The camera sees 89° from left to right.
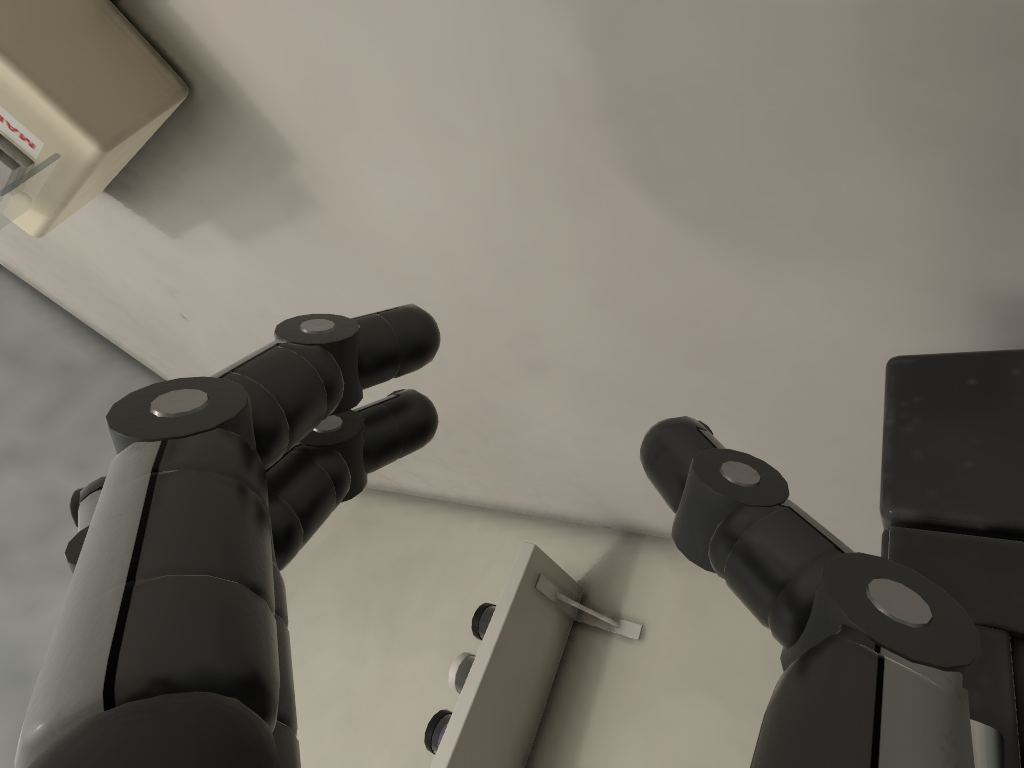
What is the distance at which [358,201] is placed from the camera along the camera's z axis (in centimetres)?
35.5

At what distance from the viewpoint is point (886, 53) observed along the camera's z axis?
0.18 meters

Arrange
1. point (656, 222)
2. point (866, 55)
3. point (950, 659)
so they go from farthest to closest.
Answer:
point (656, 222) → point (866, 55) → point (950, 659)

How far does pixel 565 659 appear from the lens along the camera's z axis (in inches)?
22.76

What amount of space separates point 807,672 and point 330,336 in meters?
0.10

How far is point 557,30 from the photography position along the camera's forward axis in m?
0.22

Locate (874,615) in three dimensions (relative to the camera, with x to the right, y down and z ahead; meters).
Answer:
(0.054, 0.035, 0.078)

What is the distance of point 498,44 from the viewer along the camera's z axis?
0.23 m

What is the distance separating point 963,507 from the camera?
0.558 ft

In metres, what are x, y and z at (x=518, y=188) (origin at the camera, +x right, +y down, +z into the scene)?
(0.004, -0.110, 0.292)

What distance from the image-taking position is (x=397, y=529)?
0.87 metres

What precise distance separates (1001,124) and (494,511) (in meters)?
0.69

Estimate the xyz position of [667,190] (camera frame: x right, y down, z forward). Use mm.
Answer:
(77, -96, 257)

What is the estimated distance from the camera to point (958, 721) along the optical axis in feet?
0.22

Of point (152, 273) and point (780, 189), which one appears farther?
point (152, 273)

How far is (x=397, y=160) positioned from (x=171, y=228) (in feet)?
1.02

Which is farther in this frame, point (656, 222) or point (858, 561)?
point (656, 222)

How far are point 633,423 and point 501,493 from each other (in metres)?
0.32

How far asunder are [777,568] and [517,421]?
43.3 centimetres

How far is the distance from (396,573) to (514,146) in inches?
27.71

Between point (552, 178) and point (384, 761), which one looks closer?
point (552, 178)

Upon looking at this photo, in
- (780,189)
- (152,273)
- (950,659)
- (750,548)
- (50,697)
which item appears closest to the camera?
(50,697)

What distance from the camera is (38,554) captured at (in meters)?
0.82
